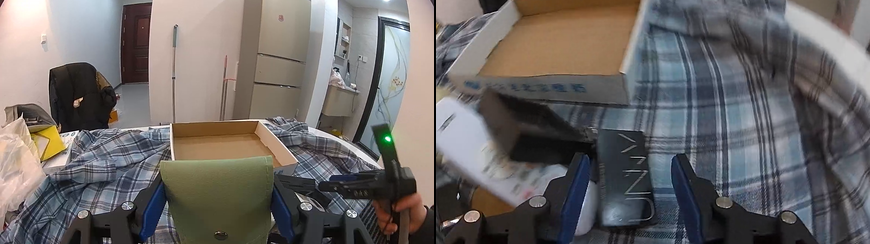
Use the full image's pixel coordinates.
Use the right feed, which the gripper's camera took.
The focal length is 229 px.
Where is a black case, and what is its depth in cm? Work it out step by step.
Position in the image: (627, 178)
Edge pixels: (599, 178), (650, 177)
Apparent span = √((650 - 599)² + (178 - 177)²) = 51 px
Actual span ≈ 3.2 cm
Depth = focal length · actual span / apparent span = 229 · 3.2 / 51 = 14.4 cm
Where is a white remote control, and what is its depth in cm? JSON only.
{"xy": [469, 145], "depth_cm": 12.4}
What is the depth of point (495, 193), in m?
0.12
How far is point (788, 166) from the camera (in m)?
0.14
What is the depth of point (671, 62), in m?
0.23
